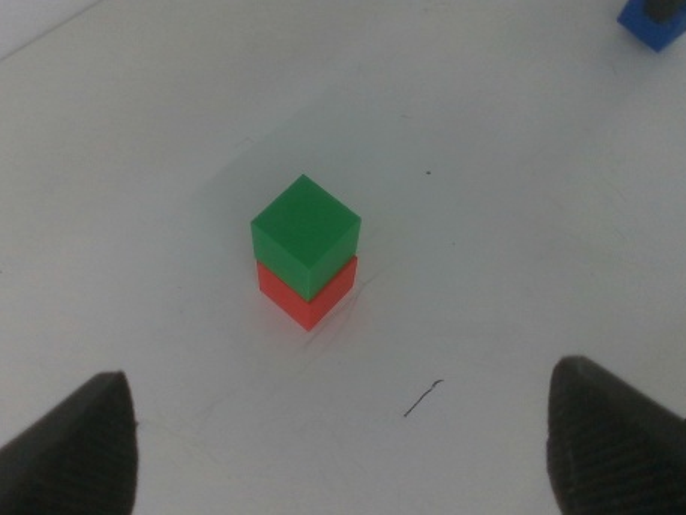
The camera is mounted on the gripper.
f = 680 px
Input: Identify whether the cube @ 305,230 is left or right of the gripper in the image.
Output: Left, I think.
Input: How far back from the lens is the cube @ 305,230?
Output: 414 mm.
